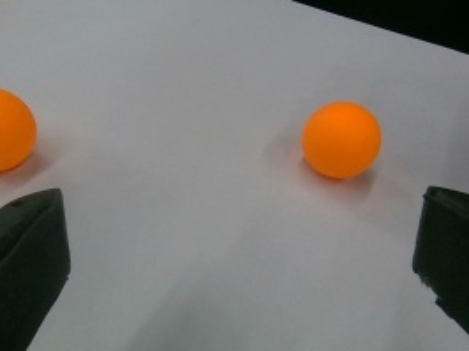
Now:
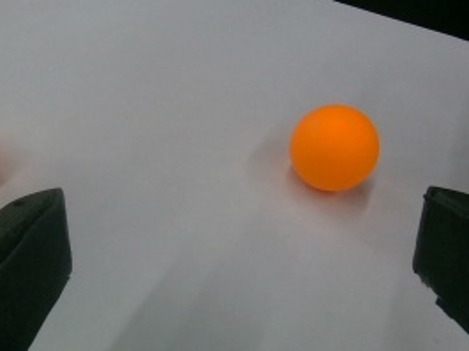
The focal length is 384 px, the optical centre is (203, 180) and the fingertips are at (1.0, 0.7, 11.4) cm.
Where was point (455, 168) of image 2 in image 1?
[451, 162]
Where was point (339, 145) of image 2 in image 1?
[346, 135]
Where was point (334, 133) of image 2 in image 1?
[341, 126]
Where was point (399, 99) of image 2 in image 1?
[400, 102]
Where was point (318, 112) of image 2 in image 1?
[327, 107]
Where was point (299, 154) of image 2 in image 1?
[310, 145]
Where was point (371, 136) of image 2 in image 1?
[374, 130]
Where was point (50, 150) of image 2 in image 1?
[89, 139]
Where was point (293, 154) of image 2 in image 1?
[305, 145]
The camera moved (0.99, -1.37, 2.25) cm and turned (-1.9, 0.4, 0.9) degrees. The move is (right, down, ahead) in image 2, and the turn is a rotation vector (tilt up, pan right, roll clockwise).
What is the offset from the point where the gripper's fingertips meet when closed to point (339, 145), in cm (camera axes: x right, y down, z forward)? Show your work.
Match in image 1: (346, 135)
Lens distortion: small
Corrected for the turn = (346, 135) rotated by (1.9, -0.4, -0.9) degrees = (343, 120)
Disparity in y = 120 - 145 = -25 px
Pixels from centre = 120 - 180 = -60 px
Depth = (focal length * move down - pixels from centre * move ahead) / disparity = (384 * (-1.37) - (-60) * 2.25) / (-25) = (-526.08 - (-135)) / (-25) = -391.08 / (-25) = 15.6 cm
Right of the camera = (x - centre x) * depth / focal length = (339 - 203) * 15.6 / 384 = 5.5 cm
Down from the camera = (y - centre y) * depth / focal length = (145 - 180) * 15.6 / 384 = -1.4 cm
Offset = (right, down, depth) - fingertips = (5.5, -1.4, 15.6) - (1.0, 0.7, 11.4) = (4.5, -2.1, 4.2) cm
Between the fingers? no
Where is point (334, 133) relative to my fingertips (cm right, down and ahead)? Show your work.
Match in image 1: (341, 126)
Lens distortion: small
Corrected for the turn = (341, 126) rotated by (1.9, -0.4, -0.9) degrees = (338, 111)
Disparity in y = 111 - 133 = -22 px
Pixels from centre = 111 - 180 = -69 px
Depth = (focal length * move down - pixels from centre * move ahead) / disparity = (384 * (-1.37) - (-69) * 2.25) / (-22) = (-526.08 - (-155.25)) / (-22) = -370.83 / (-22) = 16.9 cm
Right of the camera = (x - centre x) * depth / focal length = (334 - 203) * 16.9 / 384 = 5.8 cm
Down from the camera = (y - centre y) * depth / focal length = (133 - 180) * 16.9 / 384 = -2.1 cm
Offset = (right, down, depth) - fingertips = (5.8, -2.1, 16.9) - (1.0, 0.7, 11.4) = (4.8, -2.8, 5.5) cm
Between the fingers? no
